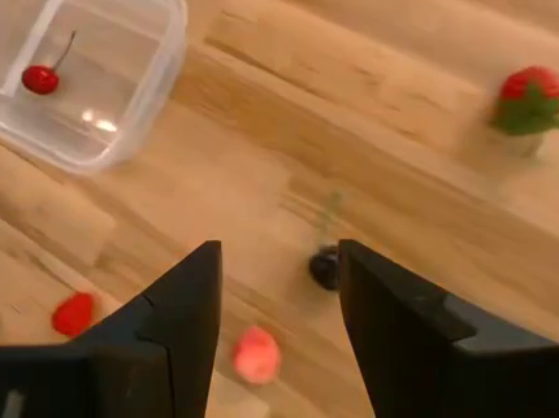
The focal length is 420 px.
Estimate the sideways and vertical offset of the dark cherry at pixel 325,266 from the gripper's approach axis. 36 millimetres to the right and 75 millimetres down
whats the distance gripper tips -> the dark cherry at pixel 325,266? 143 millimetres
